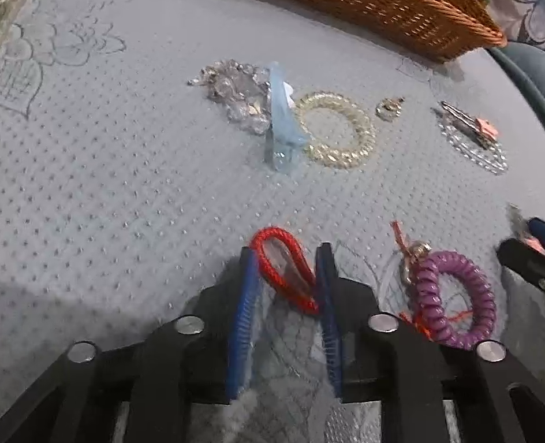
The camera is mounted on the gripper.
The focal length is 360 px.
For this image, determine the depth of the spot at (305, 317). approximately 13.1 cm
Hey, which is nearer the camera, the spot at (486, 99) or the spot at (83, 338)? the spot at (83, 338)
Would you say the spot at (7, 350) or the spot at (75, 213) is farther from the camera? the spot at (75, 213)
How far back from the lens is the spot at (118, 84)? approximately 15.4 cm
